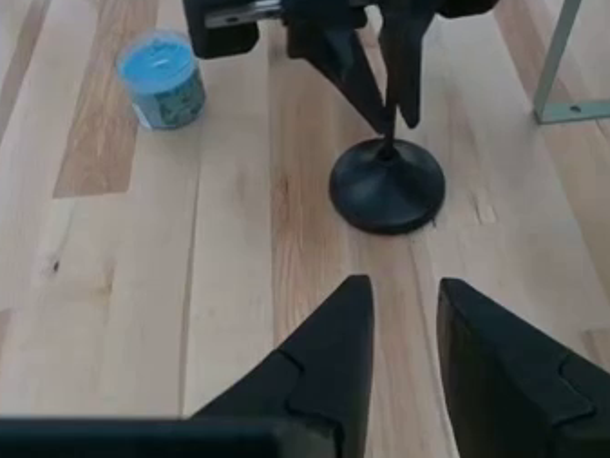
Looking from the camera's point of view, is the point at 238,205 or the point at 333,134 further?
the point at 333,134

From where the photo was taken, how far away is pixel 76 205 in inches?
14.21

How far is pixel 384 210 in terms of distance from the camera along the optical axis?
12.91 inches

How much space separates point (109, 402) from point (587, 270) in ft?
0.828

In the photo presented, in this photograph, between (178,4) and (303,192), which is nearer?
(303,192)

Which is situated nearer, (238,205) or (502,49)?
(238,205)

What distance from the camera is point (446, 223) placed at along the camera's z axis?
332mm

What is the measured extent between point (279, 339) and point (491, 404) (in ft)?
0.764

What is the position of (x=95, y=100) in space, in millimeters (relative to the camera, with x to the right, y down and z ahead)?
(-143, -88, 411)

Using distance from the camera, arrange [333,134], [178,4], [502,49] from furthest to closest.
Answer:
[178,4], [502,49], [333,134]

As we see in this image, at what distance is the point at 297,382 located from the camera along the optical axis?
0.068 m

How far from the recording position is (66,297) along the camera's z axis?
0.326 meters

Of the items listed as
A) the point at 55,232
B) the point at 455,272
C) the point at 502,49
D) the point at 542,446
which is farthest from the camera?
the point at 502,49

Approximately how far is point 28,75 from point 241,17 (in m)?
0.212

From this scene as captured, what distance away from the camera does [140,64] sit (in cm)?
37.6

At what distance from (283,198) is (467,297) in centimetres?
26.3

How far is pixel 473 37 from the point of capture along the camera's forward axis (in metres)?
0.421

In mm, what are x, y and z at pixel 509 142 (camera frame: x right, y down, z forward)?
(130, -55, 362)

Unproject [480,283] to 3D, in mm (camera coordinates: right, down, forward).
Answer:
(94, 29, 310)

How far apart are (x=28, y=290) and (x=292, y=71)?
0.217 meters

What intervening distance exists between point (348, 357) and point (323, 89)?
346 millimetres

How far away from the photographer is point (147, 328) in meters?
0.312

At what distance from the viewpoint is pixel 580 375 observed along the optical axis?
66 mm
